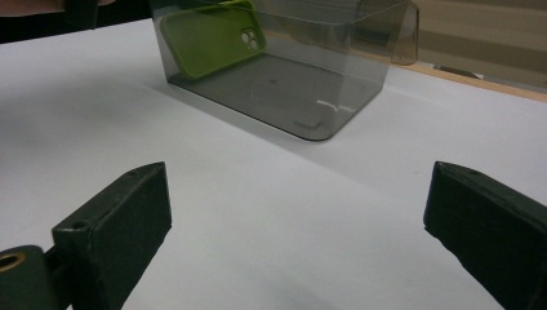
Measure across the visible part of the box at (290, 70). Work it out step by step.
Physical size ≈ 25.0 cm
Edge pixels: (165, 70), (386, 70)
Size in the image = 386 - 165 = 221 px
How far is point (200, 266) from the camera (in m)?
0.155
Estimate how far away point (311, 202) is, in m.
0.195
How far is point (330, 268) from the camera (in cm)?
15.6
